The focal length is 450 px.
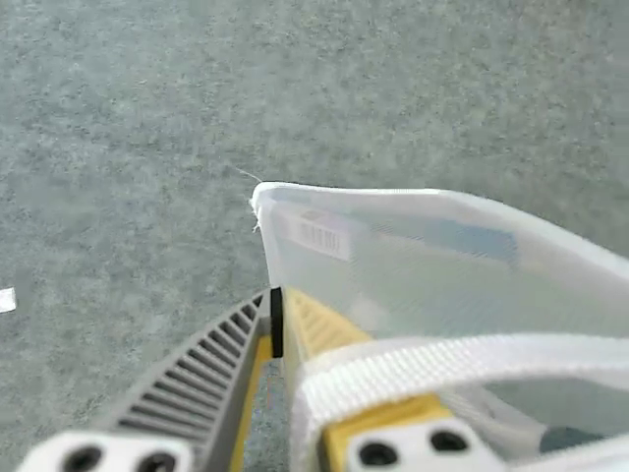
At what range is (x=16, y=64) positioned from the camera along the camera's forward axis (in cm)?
33.0

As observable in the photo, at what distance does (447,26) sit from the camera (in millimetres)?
382

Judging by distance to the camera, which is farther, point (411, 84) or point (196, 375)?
point (411, 84)

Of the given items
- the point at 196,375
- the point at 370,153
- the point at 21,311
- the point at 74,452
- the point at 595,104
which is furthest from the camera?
the point at 595,104

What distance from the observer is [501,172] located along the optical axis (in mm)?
357

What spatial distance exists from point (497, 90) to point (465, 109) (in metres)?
0.035

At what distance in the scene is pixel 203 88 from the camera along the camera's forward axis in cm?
34.3

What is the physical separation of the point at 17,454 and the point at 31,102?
0.236 meters

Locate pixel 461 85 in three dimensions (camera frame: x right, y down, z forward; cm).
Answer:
(13.0, -12.0, 37.1)

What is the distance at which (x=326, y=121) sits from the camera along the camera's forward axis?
349mm

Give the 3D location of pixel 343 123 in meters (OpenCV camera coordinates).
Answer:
(0.031, -0.084, 0.350)

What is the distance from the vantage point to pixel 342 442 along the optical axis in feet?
0.251

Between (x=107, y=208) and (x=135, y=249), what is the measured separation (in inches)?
1.37

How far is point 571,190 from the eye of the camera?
361 mm

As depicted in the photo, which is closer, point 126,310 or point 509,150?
point 126,310

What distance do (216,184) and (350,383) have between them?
10.18 inches

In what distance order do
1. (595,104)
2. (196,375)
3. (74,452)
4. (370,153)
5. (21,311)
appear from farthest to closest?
(595,104), (370,153), (21,311), (196,375), (74,452)

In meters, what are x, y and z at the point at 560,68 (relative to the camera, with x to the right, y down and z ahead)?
(0.221, -0.140, 0.386)

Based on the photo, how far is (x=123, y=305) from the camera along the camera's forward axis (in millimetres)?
300

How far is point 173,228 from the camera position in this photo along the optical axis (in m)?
0.316

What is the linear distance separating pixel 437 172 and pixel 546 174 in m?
0.091

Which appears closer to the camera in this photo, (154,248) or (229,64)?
(154,248)

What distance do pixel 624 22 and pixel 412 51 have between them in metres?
0.212
